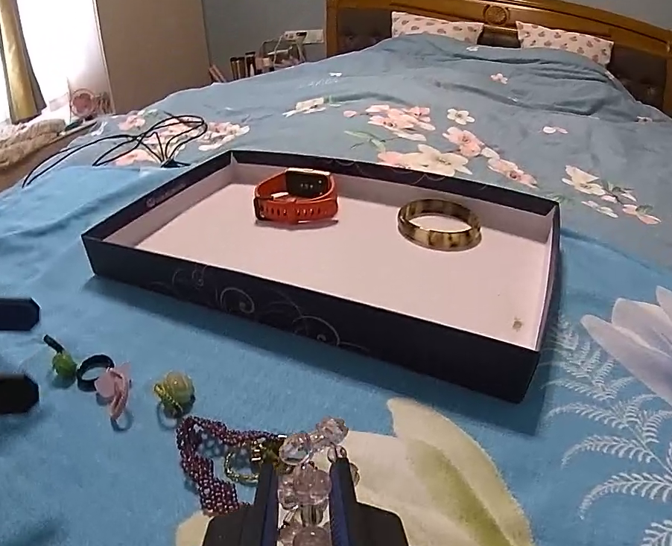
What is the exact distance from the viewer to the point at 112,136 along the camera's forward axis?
99.6cm

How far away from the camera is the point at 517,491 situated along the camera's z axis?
0.509 ft

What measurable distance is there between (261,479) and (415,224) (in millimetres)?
268

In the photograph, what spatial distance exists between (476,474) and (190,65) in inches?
122.15

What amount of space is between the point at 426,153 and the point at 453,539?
0.587 meters

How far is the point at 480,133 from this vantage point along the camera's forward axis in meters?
0.868

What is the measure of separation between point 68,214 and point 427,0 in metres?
2.176

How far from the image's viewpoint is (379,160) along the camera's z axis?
61.7 centimetres

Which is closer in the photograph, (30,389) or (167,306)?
(30,389)

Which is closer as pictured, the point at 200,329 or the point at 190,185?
the point at 200,329

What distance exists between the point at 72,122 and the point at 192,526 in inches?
105.47

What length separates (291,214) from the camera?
1.121 feet

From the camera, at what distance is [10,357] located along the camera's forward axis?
0.747ft

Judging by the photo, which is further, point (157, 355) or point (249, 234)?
point (249, 234)

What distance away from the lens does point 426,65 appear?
168.2 centimetres

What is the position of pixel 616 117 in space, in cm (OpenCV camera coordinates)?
(97.2, -59.2, 132.3)

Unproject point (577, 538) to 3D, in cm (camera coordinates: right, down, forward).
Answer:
(9.5, 9.4, 13.4)

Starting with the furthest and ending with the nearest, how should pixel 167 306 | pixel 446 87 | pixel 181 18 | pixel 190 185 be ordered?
pixel 181 18 > pixel 446 87 > pixel 190 185 > pixel 167 306

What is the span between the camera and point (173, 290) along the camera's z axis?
26.9cm

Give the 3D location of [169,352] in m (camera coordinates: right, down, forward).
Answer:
(-0.089, 0.041, 0.230)

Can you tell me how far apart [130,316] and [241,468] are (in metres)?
0.137

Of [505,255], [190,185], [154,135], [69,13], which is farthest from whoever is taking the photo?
[69,13]

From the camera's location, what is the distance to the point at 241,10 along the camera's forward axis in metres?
2.539
